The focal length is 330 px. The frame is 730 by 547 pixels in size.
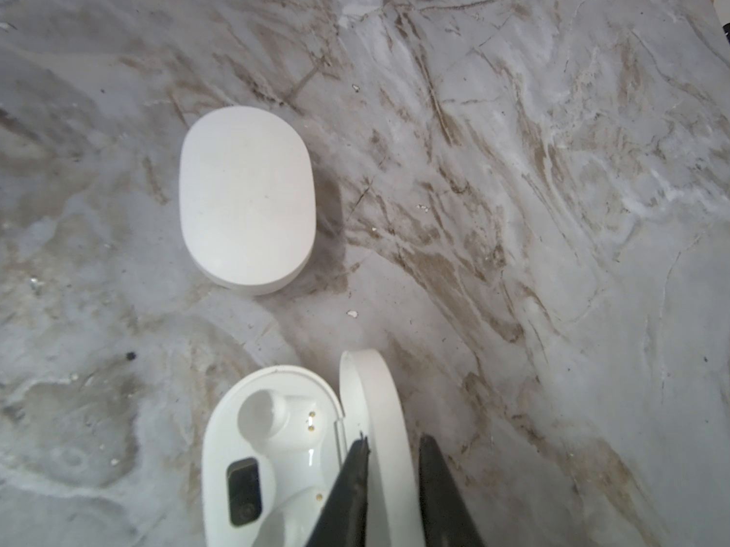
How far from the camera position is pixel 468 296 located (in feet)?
0.49

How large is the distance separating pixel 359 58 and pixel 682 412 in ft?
0.84

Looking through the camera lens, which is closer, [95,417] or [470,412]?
[95,417]

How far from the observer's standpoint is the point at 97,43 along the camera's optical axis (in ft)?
0.43

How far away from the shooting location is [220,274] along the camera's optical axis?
0.10 m

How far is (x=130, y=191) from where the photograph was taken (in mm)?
123

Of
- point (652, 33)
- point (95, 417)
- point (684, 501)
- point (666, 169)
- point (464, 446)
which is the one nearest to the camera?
point (95, 417)

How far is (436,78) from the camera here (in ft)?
0.58

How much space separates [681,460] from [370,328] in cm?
18.7

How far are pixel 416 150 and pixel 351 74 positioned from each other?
4.7 cm

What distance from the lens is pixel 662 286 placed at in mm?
191

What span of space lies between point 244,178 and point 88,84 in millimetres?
74

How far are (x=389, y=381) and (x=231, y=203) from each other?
0.232 ft

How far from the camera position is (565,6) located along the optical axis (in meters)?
0.23

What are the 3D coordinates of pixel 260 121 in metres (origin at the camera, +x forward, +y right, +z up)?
(0.116, -0.036, 0.049)

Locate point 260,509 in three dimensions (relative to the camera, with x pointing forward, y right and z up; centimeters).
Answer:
(9.6, -2.9, -6.2)

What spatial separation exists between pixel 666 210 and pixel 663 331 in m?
0.09

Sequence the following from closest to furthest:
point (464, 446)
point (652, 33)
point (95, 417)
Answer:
1. point (95, 417)
2. point (464, 446)
3. point (652, 33)

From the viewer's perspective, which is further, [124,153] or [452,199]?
[452,199]

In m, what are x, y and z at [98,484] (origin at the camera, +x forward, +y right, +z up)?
(0.103, -0.077, -0.057)

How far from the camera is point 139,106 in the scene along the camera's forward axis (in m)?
0.13

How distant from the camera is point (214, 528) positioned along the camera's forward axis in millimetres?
93

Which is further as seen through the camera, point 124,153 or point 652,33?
point 652,33
